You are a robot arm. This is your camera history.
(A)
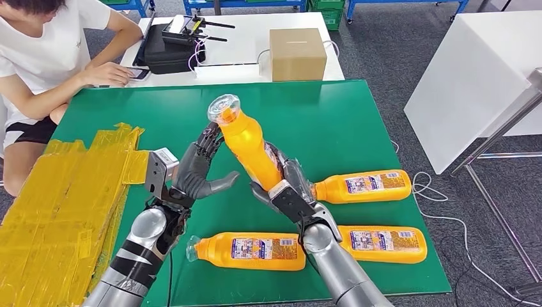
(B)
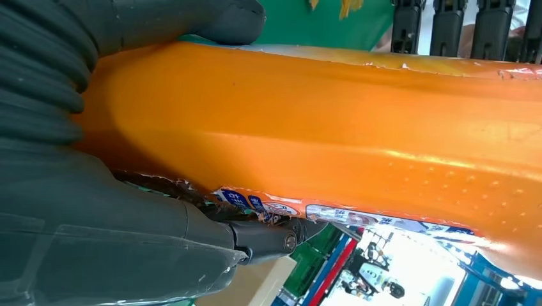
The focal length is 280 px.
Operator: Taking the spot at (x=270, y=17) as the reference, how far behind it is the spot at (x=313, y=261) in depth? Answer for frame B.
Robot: 1.69m
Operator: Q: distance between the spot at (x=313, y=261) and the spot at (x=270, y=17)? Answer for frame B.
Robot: 2.02m
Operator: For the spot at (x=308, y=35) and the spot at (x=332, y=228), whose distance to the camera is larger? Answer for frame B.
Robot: the spot at (x=332, y=228)
